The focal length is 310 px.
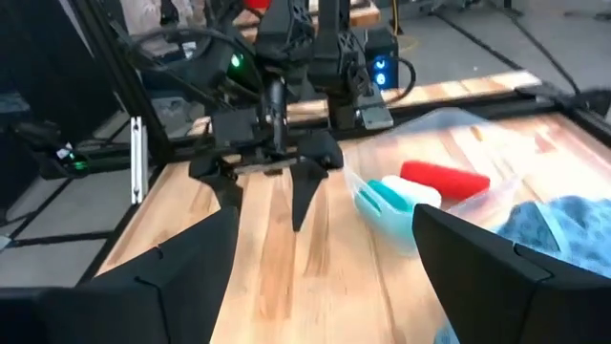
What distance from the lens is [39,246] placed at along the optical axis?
1803 millimetres

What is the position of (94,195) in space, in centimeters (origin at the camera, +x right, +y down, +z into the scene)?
(-145.7, 17.8, 214.0)

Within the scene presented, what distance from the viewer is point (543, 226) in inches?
11.91

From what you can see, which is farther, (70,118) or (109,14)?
(70,118)

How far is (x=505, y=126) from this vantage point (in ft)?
1.692

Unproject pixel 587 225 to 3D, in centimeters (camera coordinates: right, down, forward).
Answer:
(27.6, 5.4, 29.8)

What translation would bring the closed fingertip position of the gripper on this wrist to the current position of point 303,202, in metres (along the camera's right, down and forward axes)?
(-0.012, 0.018, 0.246)

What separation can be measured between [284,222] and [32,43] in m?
3.188

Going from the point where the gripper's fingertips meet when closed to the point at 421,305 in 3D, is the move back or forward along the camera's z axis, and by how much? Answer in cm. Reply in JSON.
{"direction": "forward", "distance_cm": 19.7}

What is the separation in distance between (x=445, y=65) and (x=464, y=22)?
1.491 meters

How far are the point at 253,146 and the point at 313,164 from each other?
7.2cm

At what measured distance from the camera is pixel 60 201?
2161mm

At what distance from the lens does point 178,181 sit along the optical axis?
0.560 metres

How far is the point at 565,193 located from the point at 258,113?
15.31 inches

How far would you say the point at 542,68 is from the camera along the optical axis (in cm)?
247.7

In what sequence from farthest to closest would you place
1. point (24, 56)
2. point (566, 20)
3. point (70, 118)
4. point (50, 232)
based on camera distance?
1. point (566, 20)
2. point (70, 118)
3. point (24, 56)
4. point (50, 232)

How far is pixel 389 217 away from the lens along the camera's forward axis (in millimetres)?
349

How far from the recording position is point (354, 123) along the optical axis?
0.563 m

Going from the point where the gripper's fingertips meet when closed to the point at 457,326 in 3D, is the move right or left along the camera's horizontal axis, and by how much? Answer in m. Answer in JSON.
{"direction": "right", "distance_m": 0.032}

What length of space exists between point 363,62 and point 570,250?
1.217ft

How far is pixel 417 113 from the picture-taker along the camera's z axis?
0.575m

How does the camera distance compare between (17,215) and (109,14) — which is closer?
(109,14)

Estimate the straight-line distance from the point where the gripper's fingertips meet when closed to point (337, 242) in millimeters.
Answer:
290

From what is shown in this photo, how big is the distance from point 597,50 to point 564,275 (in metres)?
3.611

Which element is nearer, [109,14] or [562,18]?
[109,14]

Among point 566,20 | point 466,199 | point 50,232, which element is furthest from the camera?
point 566,20

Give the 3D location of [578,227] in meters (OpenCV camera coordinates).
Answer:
(0.262, 0.056, 0.293)
